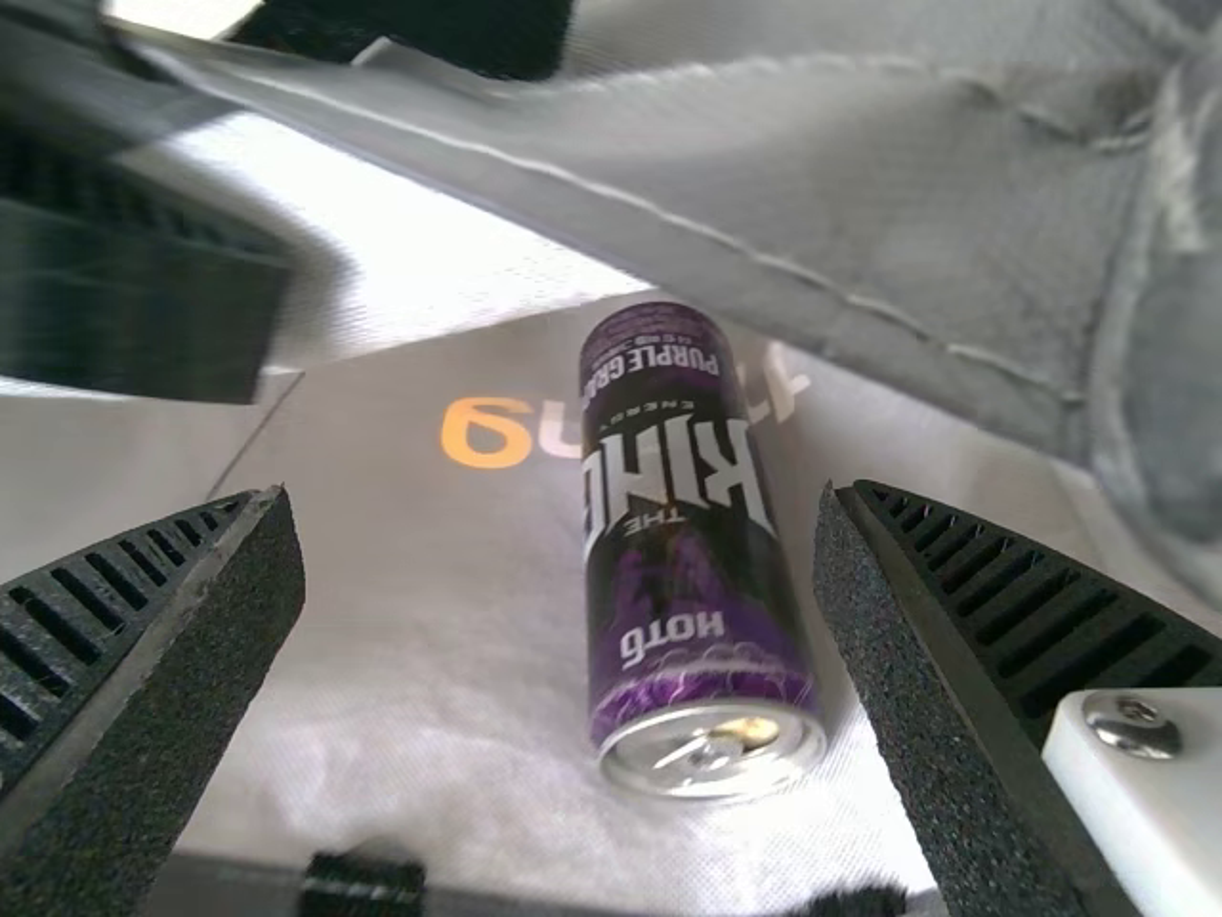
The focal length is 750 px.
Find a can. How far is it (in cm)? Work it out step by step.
Position in the image: (690, 574)
Endpoints: (585, 575), (776, 535)
Size in the image = √((776 − 585)² + (575 − 535)²) = 195 px
Real size ≈ 5.7 cm
Depth = focal length × real size / size in the image = 750 × 5.7 / 195 = 21.9 cm
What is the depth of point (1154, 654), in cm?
7.2
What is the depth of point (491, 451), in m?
0.295
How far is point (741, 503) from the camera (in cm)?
22.2
